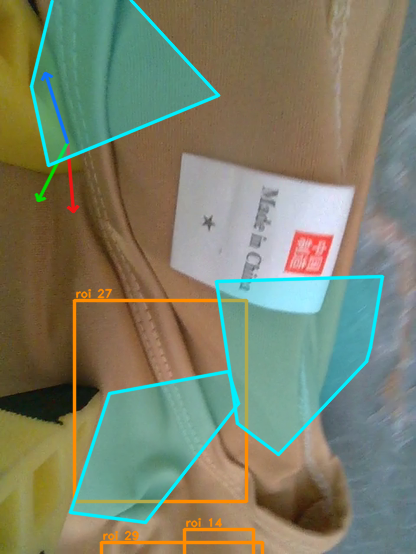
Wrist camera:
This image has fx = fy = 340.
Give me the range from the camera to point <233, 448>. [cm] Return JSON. {"estimate_cm": 12.6}
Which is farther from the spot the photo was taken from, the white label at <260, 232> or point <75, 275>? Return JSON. {"estimate": "point <75, 275>"}
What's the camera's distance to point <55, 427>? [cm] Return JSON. {"estimate_cm": 7.6}
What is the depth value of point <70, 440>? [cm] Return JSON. {"estimate_cm": 8.1}
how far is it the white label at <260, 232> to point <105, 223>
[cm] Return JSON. {"estimate_cm": 4.5}
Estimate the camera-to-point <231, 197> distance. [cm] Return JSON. {"estimate_cm": 8.3}
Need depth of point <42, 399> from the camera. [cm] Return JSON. {"estimate_cm": 9.0}
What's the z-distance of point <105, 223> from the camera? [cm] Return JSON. {"estimate_cm": 9.8}
